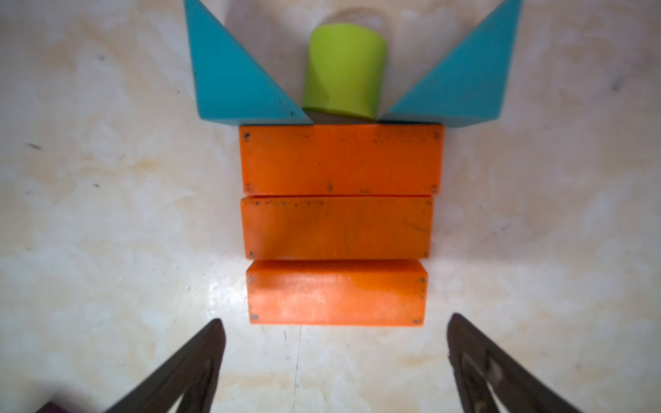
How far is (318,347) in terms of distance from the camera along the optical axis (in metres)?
0.137

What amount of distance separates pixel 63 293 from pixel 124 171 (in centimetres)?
8.0

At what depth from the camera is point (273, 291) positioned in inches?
4.42

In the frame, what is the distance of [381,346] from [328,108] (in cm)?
12.6

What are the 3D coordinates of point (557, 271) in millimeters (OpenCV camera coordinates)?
(124, 34, 127)

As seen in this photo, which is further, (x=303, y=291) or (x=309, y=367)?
(x=309, y=367)

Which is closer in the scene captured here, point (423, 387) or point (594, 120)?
point (594, 120)

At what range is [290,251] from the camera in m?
0.110

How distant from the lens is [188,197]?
0.121m

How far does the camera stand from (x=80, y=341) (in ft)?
0.452

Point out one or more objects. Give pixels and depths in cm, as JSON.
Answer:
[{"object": "lowest orange block", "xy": [336, 292], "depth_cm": 11.1}, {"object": "lime cylinder", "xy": [345, 70], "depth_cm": 9.4}]

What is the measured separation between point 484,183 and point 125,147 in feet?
0.602

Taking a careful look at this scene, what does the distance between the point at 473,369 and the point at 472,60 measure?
0.103 m

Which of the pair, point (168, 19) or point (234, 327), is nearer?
point (168, 19)

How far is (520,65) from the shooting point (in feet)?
0.356

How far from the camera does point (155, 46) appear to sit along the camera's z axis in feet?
0.356

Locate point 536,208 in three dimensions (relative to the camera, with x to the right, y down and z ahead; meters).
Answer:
(0.108, 0.002, 0.121)

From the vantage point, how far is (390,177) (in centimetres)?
10.3
